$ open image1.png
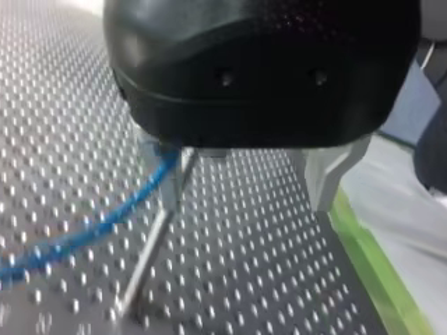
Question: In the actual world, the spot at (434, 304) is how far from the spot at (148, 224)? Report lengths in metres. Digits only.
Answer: 0.266

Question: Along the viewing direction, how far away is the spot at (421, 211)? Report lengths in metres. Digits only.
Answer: 0.610

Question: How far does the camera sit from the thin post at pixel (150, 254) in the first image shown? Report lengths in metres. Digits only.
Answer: 0.221

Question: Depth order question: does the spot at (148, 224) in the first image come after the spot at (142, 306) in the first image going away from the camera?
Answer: Yes

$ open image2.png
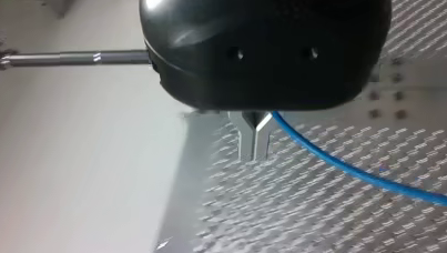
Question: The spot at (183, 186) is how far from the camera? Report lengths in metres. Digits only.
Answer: 0.448

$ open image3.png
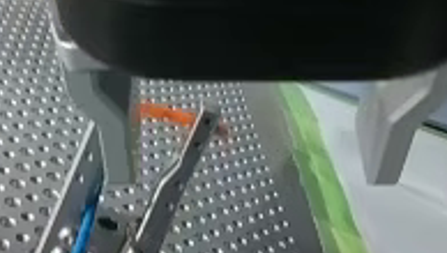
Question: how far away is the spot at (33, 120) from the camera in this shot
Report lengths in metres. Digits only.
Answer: 0.489

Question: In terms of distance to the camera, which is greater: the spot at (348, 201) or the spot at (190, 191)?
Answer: spot at (348, 201)

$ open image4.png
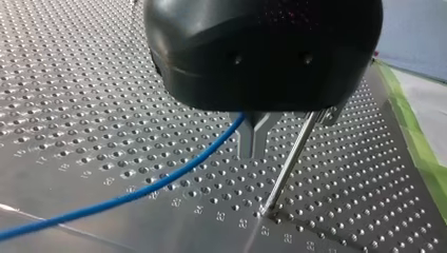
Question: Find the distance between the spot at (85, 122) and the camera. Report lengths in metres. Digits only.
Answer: 0.331

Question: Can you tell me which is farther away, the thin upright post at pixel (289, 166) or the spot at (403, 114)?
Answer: spot at (403, 114)

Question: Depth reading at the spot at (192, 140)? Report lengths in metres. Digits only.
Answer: 0.348

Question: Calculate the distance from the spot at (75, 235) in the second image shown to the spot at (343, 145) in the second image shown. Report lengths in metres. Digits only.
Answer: 0.382

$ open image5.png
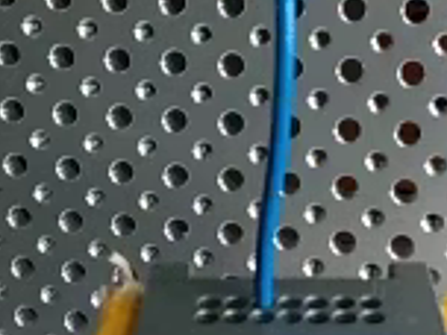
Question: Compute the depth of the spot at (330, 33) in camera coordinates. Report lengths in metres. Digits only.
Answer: 0.287

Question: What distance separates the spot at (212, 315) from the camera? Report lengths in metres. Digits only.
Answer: 0.121

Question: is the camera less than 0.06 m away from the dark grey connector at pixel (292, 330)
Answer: No

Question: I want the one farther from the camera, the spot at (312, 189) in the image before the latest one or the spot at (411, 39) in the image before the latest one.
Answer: spot at (411, 39) in the image before the latest one

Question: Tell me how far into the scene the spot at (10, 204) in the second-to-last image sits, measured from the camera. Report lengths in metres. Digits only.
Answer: 0.233

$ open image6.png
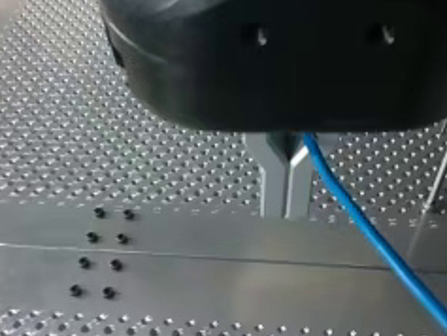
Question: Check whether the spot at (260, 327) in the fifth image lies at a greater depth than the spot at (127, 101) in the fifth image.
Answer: No

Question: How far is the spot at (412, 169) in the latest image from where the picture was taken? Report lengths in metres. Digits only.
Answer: 0.616

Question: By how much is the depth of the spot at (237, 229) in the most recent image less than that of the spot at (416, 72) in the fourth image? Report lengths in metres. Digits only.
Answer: 0.258

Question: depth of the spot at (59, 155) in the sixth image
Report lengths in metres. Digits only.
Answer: 0.646

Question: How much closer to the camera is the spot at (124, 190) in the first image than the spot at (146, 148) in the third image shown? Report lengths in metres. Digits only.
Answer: 0.190

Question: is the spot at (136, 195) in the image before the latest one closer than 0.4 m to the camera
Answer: Yes

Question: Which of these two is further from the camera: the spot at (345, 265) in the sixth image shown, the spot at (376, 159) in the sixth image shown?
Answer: spot at (376, 159) in the sixth image shown

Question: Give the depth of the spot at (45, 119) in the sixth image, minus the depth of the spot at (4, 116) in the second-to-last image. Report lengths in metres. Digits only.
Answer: 0.365

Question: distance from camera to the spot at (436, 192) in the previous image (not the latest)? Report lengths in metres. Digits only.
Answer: 0.293

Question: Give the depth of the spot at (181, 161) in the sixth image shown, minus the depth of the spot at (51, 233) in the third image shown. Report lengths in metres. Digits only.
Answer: 0.444

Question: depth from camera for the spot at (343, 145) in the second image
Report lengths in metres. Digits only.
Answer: 0.420

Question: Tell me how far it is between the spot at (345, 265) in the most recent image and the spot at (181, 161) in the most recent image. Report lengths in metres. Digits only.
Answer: 0.213

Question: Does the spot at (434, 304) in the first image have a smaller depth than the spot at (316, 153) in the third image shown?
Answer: Yes

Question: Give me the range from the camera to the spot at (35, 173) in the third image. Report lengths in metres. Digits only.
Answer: 0.430

